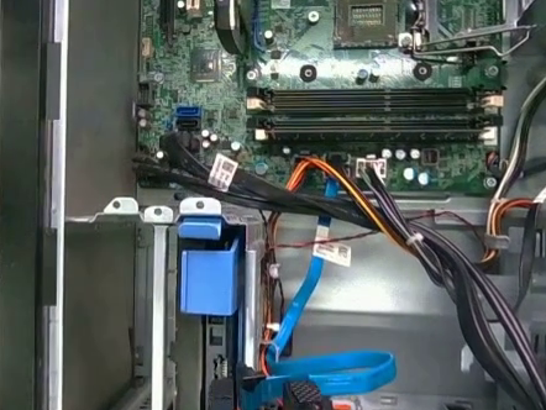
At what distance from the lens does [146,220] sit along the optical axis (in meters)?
0.203

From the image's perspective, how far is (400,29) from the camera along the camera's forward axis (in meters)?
0.340

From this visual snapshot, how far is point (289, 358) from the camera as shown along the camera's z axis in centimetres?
35.7

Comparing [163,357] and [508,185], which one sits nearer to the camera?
[163,357]

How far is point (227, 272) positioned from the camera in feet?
0.660

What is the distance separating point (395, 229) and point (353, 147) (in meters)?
0.074

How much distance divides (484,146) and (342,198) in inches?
4.36

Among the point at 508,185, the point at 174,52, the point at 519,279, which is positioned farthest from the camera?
the point at 174,52

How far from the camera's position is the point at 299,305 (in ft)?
0.950

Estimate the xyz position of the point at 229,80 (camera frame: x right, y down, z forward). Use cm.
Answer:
(-3.1, -8.7, 34.6)

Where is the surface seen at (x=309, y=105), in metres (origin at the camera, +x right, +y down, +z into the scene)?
(0.024, -0.067, 0.333)

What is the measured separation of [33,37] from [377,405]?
0.310m

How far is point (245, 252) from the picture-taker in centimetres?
21.3

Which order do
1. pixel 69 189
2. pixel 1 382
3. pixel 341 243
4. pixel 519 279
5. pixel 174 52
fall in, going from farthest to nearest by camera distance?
pixel 174 52 → pixel 341 243 → pixel 519 279 → pixel 69 189 → pixel 1 382

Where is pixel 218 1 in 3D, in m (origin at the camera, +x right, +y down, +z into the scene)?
(-0.032, -0.116, 0.278)

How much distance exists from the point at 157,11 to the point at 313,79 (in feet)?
0.404

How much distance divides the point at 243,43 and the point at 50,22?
0.148 metres

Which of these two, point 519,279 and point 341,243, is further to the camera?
point 341,243

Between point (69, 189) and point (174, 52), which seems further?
point (174, 52)

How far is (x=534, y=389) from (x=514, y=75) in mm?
212

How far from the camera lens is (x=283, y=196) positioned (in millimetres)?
275

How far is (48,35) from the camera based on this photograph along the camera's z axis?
0.196m

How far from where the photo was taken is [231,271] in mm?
201
